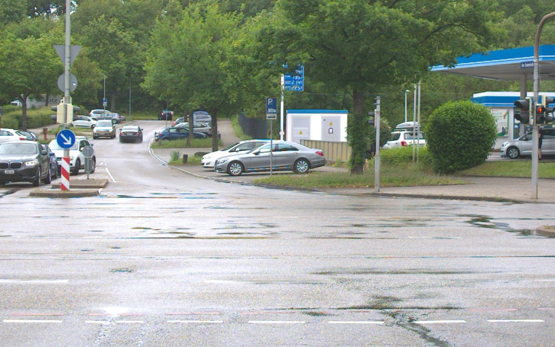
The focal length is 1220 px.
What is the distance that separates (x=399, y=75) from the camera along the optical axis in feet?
150

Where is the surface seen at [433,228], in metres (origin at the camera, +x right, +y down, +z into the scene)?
(2.90, 1.01, 22.66)

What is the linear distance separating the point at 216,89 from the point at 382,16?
91.4ft

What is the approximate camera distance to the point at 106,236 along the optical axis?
67.1ft

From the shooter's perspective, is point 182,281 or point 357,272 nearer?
point 182,281

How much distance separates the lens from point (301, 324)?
1072 cm

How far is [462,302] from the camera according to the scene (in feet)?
40.2

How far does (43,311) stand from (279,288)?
9.75 ft

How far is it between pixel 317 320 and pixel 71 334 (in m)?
2.29

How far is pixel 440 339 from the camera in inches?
391

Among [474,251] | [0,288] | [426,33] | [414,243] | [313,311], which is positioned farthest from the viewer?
[426,33]

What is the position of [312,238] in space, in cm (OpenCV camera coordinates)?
(57, 107, 2022)

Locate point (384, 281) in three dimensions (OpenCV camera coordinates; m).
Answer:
(1.21, 1.22, 13.91)

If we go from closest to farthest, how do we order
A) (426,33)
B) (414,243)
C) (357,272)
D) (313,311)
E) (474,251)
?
1. (313,311)
2. (357,272)
3. (474,251)
4. (414,243)
5. (426,33)

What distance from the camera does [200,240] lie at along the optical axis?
1998cm

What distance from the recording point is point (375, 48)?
136ft

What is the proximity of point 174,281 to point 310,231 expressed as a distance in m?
8.39

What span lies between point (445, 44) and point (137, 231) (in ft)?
86.7

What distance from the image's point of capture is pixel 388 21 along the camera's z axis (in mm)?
40381

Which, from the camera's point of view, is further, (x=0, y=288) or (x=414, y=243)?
(x=414, y=243)

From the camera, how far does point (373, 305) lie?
39.8ft

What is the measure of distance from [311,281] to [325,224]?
9647 millimetres
